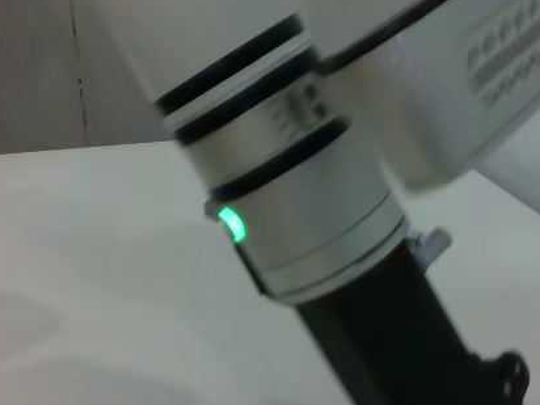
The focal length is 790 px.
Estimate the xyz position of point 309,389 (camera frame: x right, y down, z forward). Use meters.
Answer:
(0.023, 0.109, 0.456)

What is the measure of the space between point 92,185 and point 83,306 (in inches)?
7.43

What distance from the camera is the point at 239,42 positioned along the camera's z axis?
0.796ft

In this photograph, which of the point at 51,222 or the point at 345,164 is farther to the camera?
the point at 51,222

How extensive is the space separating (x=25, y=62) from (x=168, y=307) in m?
1.36

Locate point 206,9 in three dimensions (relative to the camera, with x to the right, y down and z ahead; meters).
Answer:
(-0.019, -0.057, 0.240)

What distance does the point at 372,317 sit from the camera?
274 millimetres

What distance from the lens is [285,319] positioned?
0.52m

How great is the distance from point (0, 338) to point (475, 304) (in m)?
0.31

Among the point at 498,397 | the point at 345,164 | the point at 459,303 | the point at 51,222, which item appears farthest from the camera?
the point at 51,222

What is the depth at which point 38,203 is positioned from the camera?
661 mm

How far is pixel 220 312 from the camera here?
1.728 ft

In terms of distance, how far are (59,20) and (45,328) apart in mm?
1376

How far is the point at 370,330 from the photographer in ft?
0.90

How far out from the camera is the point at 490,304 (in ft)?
1.79

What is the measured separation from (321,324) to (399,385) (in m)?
0.04

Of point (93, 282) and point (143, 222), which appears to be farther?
point (143, 222)

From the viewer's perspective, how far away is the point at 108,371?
1.528 feet

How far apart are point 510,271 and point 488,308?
2.33 inches

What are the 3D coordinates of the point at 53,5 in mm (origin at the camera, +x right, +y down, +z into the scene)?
(-455, -413, 1740)

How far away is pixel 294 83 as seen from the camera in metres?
0.25

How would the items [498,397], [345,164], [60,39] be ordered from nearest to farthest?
[345,164], [498,397], [60,39]

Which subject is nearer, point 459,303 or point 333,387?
point 333,387
